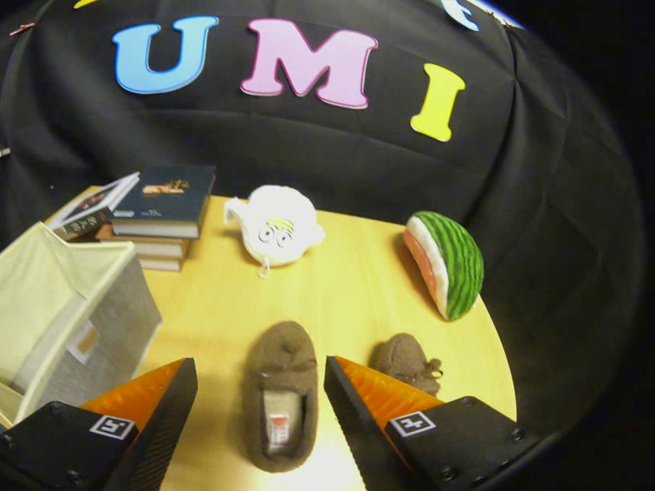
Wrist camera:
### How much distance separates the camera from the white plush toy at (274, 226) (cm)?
45.7 centimetres

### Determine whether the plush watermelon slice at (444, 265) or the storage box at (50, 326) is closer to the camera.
The storage box

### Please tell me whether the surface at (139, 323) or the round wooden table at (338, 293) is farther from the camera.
The round wooden table at (338, 293)

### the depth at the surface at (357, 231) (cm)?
66.3 centimetres

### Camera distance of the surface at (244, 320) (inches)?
14.4 inches

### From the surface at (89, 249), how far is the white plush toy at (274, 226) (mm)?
302 millimetres

